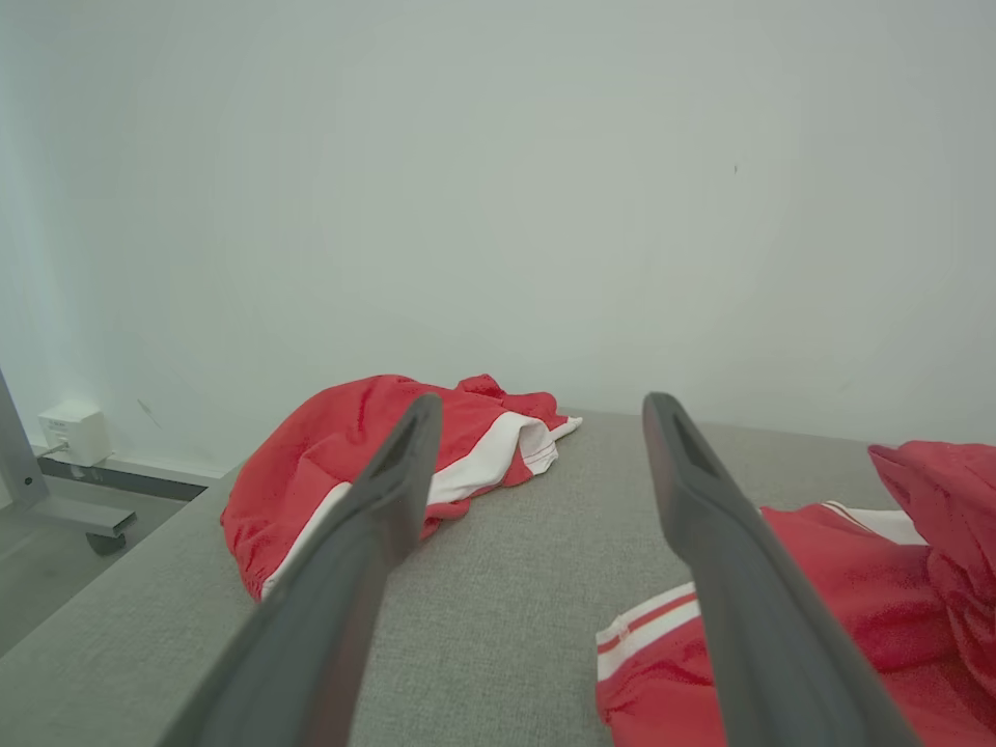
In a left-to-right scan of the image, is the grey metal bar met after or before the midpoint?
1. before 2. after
1
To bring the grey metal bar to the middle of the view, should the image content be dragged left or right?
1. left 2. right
2
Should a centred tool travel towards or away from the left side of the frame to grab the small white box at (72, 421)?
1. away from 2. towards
2
